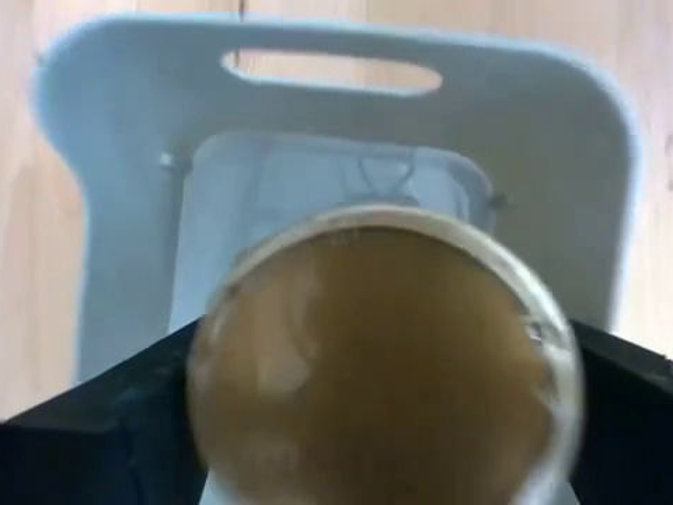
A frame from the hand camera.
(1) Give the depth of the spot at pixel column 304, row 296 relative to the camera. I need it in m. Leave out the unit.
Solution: 0.070
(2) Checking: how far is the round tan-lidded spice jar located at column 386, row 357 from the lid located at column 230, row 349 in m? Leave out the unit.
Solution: 0.024
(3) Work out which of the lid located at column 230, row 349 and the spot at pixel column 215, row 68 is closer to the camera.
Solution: lid located at column 230, row 349
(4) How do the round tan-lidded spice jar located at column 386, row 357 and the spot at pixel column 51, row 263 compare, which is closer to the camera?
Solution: round tan-lidded spice jar located at column 386, row 357
